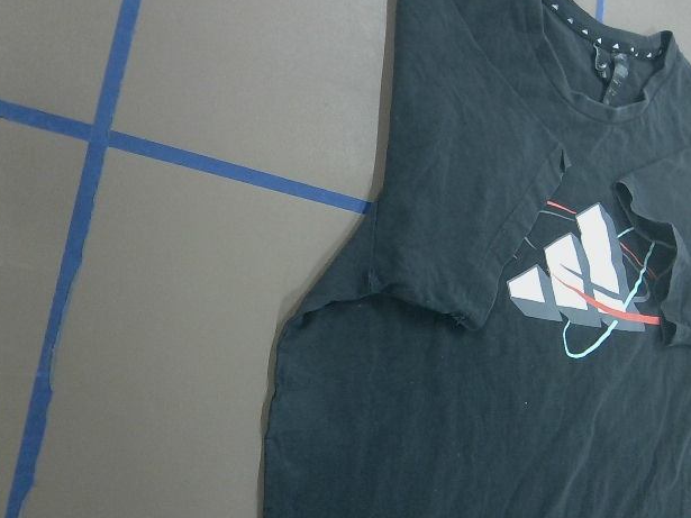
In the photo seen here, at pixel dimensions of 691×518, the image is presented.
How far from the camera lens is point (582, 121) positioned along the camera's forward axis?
18.81 inches

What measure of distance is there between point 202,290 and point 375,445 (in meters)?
0.161

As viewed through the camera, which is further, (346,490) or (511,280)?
(511,280)

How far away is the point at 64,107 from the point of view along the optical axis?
0.295 metres

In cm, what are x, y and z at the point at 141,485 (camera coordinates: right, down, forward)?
(-11.7, 13.0, 29.9)

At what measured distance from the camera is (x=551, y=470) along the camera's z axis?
432 mm

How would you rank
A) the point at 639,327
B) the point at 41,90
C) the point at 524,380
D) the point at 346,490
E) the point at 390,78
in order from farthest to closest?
the point at 639,327 > the point at 524,380 > the point at 390,78 > the point at 346,490 > the point at 41,90

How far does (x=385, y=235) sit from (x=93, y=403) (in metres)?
0.214

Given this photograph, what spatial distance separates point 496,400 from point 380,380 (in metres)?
0.107

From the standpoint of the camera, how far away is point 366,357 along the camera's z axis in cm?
36.6

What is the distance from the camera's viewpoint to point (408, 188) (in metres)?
0.387

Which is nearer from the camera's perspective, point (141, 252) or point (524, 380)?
point (141, 252)

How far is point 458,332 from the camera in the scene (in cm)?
40.2

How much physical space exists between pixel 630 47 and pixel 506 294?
0.294 metres

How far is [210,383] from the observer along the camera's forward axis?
0.320m

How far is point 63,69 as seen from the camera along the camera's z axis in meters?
0.296

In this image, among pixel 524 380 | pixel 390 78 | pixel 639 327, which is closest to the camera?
pixel 390 78

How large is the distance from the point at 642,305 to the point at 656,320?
0.078 feet

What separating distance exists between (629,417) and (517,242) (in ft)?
0.664

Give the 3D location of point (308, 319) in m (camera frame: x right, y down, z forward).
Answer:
(-0.025, 0.040, 0.348)

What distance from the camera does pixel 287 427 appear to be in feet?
1.108

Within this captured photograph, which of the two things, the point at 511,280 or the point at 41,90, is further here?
the point at 511,280

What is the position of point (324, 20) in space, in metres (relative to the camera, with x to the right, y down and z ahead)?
(-0.015, -0.169, 0.371)
